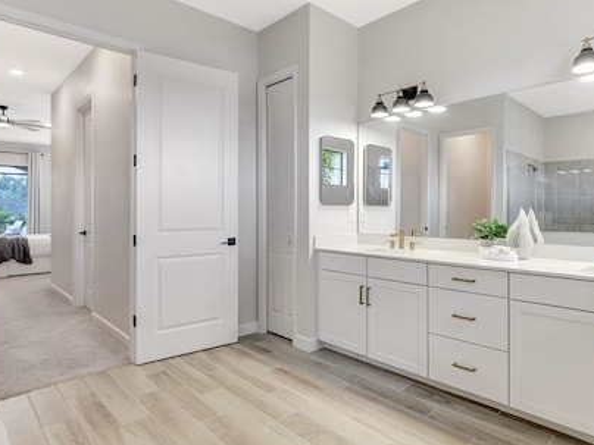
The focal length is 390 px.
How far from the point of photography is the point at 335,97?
3356 millimetres

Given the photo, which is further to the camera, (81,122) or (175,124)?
(81,122)

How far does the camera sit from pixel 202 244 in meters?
3.34

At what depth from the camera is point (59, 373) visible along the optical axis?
3.06m

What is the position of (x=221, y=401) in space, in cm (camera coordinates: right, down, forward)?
(-43, 108, 249)

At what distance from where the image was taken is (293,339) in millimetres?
3380

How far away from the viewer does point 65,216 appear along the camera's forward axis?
5661mm

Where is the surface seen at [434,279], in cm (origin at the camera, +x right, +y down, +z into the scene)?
(87, 36, 233)

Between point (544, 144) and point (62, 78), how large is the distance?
575 centimetres

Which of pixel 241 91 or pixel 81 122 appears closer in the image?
pixel 241 91

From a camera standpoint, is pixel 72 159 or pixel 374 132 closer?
pixel 374 132

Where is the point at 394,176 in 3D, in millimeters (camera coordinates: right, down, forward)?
(876, -404, 3282)

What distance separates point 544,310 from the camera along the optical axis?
1.80 meters

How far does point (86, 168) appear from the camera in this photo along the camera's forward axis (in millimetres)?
4841

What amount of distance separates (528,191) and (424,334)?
117cm

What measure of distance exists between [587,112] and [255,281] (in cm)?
299

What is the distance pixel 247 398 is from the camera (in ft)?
8.17

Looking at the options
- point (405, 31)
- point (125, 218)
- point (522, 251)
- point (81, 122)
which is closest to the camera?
point (522, 251)

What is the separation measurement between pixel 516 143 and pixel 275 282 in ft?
7.78

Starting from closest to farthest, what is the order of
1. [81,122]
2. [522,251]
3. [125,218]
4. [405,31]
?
1. [522,251]
2. [405,31]
3. [125,218]
4. [81,122]

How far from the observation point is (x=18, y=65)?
5006mm

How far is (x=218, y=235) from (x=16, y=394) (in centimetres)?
158

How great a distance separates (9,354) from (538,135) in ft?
14.2
